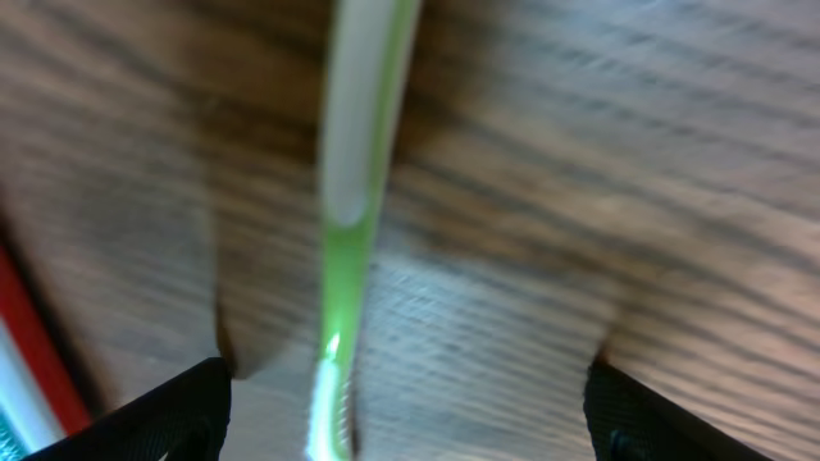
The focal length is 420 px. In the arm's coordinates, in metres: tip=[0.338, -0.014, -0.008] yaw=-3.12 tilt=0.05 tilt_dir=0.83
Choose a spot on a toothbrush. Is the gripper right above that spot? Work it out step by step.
Toothbrush: at (372, 42)
Spot straight below the gripper: (407, 372)
Gap right in the picture ≈ -0.005 m
Gap up in the picture ≈ 0.070 m
Picture right, in the arm's axes = (cos(yaw), sin(yaw)) = (cos(-3.12), sin(-3.12)) = (-1.000, -0.022)
Picture up, in the arm's axes = (-sin(yaw), cos(yaw)) = (0.022, -1.000)
Move = gap right × picture right + gap up × picture up = -0.005 × (-1.000, -0.022) + 0.070 × (0.022, -1.000) = (0.007, -0.070) m
Target = tip + move = (0.338, -0.014) + (0.007, -0.070) = (0.345, -0.084) m
Length of the move = √(0.007² + (-0.070)²) = 0.070 m
Lined up (within 0.02 m)? 0.070 ≥ 0.02, so no
